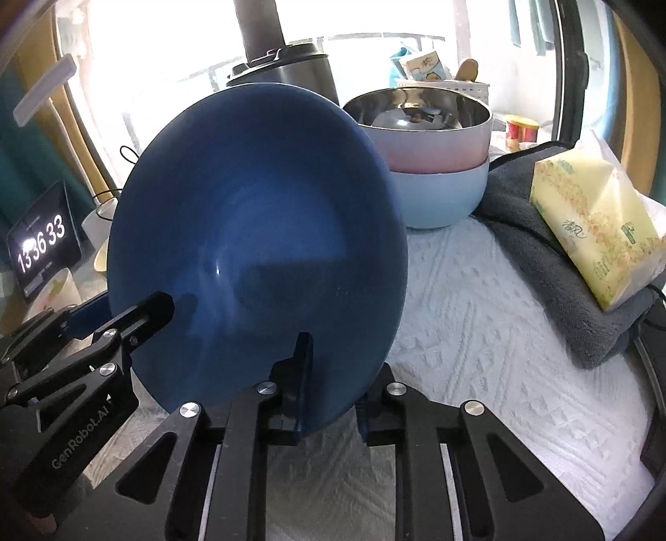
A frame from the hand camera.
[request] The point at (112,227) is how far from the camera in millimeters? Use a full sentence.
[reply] In this image, the depth of the point at (112,227) is roughly 112 mm.
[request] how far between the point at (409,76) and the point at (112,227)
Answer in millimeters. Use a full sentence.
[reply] distance from the point at (409,76) to the point at (112,227) is roughly 317 mm
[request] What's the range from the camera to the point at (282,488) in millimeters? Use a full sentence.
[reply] Judging by eye, the point at (282,488) is 95 mm from the camera.
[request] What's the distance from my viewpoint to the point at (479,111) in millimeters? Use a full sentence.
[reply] Looking through the camera, the point at (479,111) is about 144 mm away.
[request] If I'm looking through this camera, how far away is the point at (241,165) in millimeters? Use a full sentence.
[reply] Along the camera's viewing axis, the point at (241,165) is 132 mm out.
